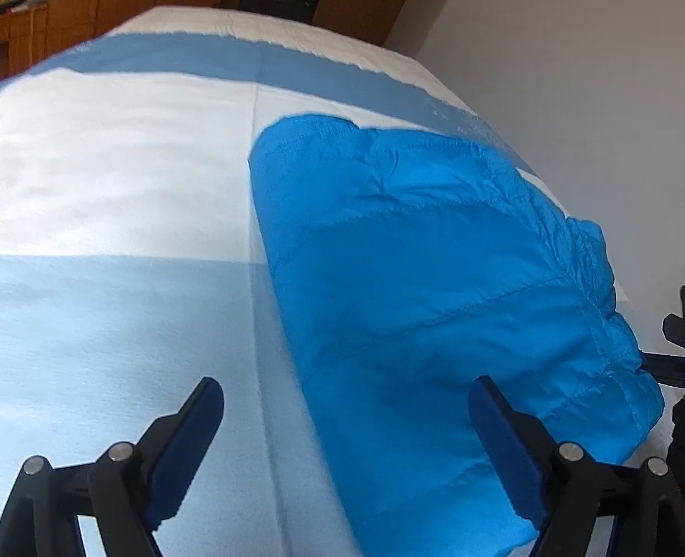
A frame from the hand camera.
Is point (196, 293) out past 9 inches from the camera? no
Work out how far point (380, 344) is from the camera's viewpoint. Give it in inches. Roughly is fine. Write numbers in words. six inches
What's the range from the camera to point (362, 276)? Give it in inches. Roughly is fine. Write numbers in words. seven inches
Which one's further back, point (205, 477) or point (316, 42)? point (316, 42)
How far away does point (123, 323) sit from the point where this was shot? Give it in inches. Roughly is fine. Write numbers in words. six inches
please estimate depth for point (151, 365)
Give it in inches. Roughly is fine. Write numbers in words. six inches
